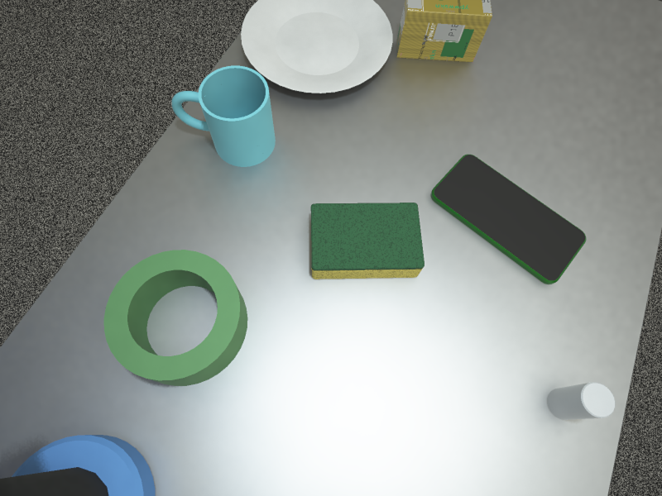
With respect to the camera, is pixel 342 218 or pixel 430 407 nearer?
pixel 430 407

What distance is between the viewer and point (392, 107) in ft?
1.76

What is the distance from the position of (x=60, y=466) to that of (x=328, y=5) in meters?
0.58

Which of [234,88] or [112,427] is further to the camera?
[234,88]

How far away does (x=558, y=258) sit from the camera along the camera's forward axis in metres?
0.46

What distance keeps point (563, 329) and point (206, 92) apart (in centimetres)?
42.6

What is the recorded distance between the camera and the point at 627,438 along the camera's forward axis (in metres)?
1.25

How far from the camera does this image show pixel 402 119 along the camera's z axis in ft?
1.74

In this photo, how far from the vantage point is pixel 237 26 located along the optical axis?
1795 mm

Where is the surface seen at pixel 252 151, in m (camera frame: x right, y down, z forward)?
(-0.083, -0.103, 0.475)

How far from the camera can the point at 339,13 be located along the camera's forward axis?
584 mm

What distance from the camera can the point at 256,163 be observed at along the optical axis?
497 mm

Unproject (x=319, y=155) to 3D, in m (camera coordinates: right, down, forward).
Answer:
(-0.014, -0.106, 0.507)

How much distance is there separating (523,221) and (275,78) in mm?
323

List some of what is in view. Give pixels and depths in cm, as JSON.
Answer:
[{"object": "box", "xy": [443, 29], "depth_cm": 52.3}, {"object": "sponge", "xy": [366, 240], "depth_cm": 43.3}, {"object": "phone", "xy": [509, 218], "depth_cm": 47.5}, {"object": "plate", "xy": [317, 42], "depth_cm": 56.6}]

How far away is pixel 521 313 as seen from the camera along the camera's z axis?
444mm

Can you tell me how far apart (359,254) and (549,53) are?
0.39 metres

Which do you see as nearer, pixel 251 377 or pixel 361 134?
pixel 251 377
